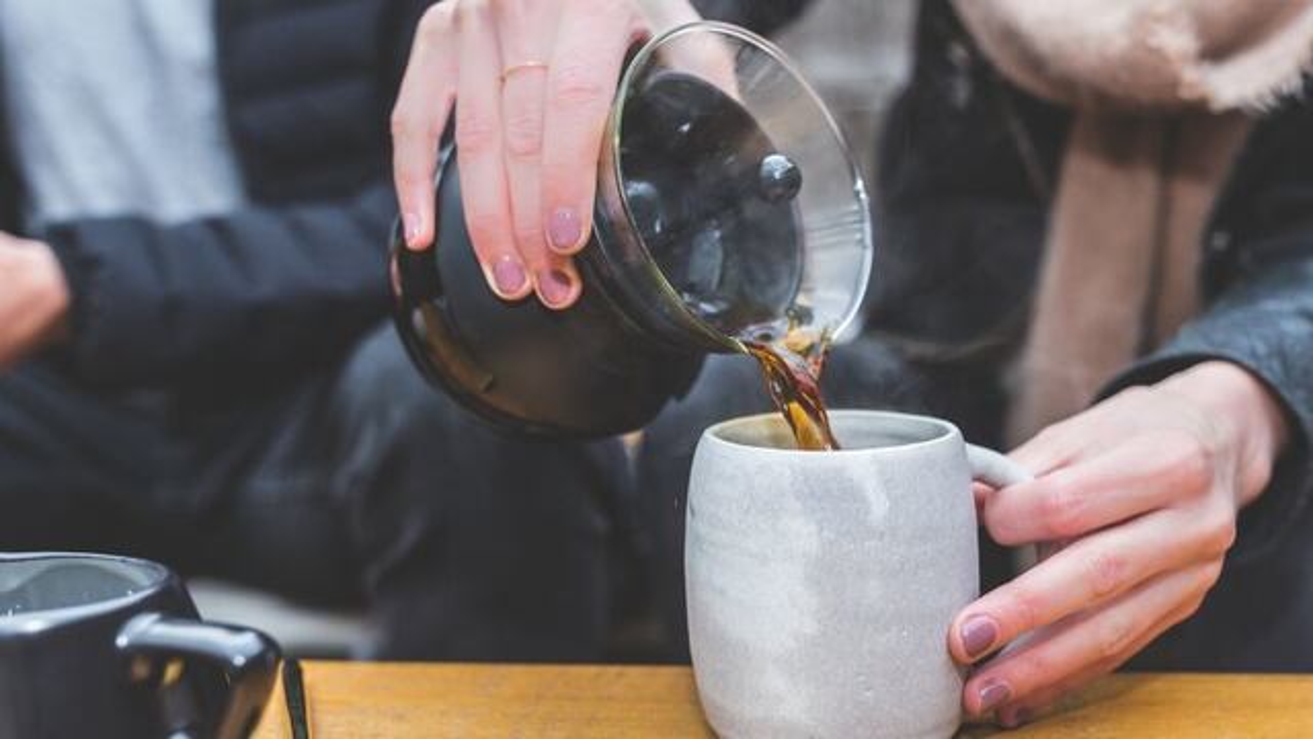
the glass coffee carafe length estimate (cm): 15
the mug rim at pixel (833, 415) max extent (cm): 7
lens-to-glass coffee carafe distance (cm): 67
